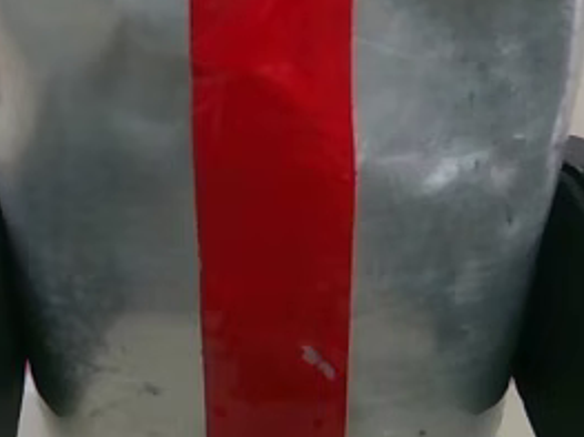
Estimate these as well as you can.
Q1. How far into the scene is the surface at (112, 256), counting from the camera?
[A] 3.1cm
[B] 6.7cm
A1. B

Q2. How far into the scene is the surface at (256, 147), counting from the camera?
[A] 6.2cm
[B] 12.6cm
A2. A

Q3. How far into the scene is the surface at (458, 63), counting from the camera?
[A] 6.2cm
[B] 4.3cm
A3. A

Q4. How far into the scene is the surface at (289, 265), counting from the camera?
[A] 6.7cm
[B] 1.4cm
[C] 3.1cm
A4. A

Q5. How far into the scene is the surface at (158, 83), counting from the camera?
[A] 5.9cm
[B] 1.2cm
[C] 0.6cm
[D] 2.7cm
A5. A

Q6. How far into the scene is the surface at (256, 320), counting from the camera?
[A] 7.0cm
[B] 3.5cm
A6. A

